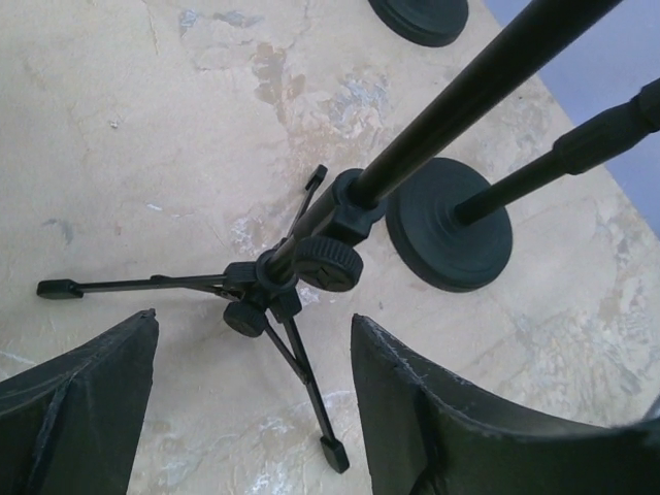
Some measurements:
(1) Moving sideways, through which edge could the round-base stand at pixel (455, 253) leave the frame after the shorter trip: right or left?
Options: right | left
Solution: right
(2) To reach the round-base stand at pixel (455, 253) from the image centre, should the gripper move towards or away from the image's right edge?
Options: away from | towards
Solution: towards
